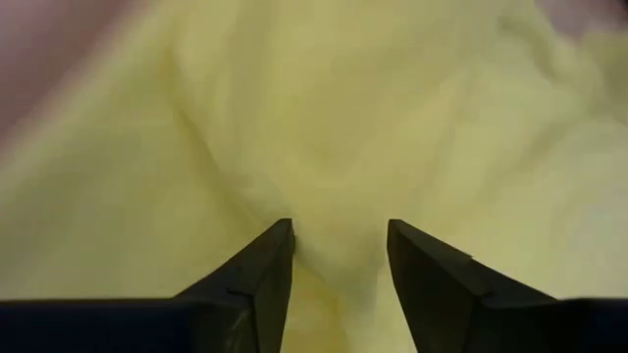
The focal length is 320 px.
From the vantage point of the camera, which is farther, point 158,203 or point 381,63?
point 381,63

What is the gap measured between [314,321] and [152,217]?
78 mm

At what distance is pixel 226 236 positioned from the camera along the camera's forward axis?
0.128 meters

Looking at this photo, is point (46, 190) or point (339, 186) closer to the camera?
point (46, 190)

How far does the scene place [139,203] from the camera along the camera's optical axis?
11.6 cm

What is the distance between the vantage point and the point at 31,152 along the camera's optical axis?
0.342 feet

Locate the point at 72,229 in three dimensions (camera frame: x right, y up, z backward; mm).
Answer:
(-83, -17, -107)

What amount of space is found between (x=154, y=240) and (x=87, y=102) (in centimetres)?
5.5

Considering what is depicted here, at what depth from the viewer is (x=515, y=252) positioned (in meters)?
0.194

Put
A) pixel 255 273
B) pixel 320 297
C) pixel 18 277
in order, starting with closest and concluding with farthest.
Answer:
pixel 255 273 < pixel 18 277 < pixel 320 297

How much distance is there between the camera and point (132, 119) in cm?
11.8

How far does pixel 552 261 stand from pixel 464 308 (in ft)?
0.635

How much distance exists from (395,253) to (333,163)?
0.064 m

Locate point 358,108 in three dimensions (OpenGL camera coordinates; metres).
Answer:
(0.021, 0.036, -0.159)

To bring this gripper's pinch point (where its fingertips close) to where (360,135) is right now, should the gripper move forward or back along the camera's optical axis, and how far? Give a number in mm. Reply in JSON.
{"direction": "forward", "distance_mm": 49}

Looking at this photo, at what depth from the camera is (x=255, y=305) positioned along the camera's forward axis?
5.9 cm

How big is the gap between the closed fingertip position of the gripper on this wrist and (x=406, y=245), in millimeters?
26

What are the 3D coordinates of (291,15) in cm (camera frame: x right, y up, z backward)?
(-1.1, 7.6, -14.7)

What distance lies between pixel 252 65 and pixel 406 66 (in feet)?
0.279

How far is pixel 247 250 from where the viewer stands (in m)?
0.078

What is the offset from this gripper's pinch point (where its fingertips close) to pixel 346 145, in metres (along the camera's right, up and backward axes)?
(0.005, 0.035, -0.045)

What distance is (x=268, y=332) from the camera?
0.231 feet

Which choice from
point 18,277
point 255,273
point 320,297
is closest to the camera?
point 255,273

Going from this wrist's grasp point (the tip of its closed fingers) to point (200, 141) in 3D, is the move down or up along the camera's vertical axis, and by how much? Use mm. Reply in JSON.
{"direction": "up", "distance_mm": 34}

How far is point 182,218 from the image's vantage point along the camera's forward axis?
12.1cm

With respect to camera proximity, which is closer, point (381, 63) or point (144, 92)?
point (144, 92)

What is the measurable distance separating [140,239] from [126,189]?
1.9 cm
